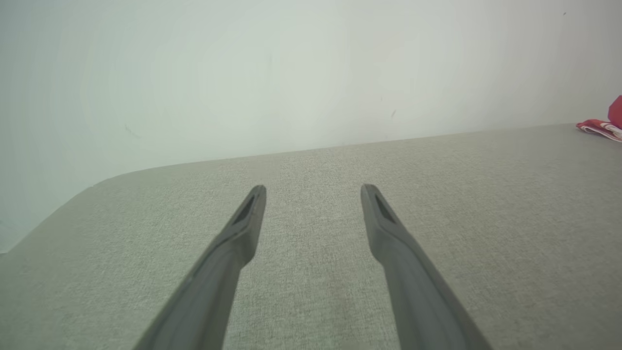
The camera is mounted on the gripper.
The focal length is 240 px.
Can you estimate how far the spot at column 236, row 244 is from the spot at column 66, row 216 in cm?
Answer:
36.7
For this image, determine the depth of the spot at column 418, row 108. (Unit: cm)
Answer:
55.8
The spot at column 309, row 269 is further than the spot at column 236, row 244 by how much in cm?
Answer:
10.9
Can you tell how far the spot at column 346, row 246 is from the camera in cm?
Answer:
20.6
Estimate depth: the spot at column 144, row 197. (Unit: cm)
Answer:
30.8
